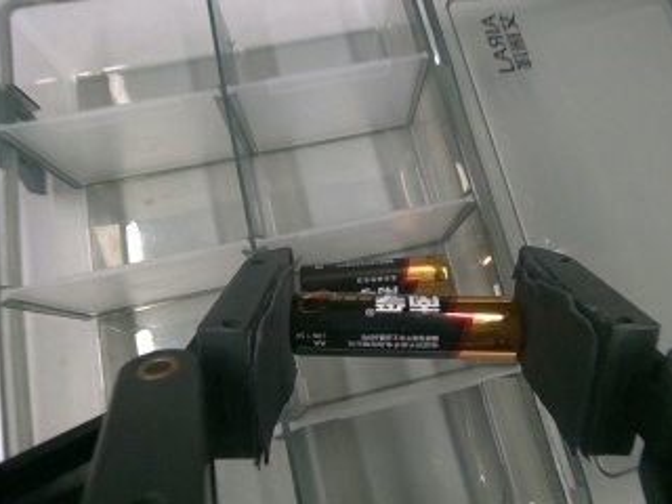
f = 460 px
Estimate depth: the box located at (112, 179). (Unit: centimetres) about 17.2 cm
What's the camera's distance to point (565, 318)? (Unit: centimetres) about 7.0 cm
Which sits in front relative to the camera, point (332, 437) or point (1, 276)? point (1, 276)
Which object, point (337, 103) or point (595, 416), has more distance to the camera? point (337, 103)
distance camera point (626, 156)
(Unit: centimetres) about 17.1 cm
